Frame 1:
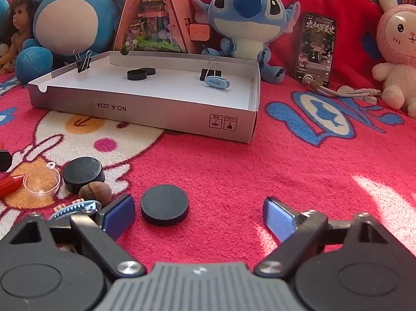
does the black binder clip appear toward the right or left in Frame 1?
left
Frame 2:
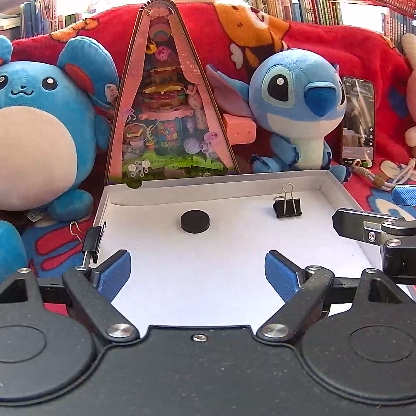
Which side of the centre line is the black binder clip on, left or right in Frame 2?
right
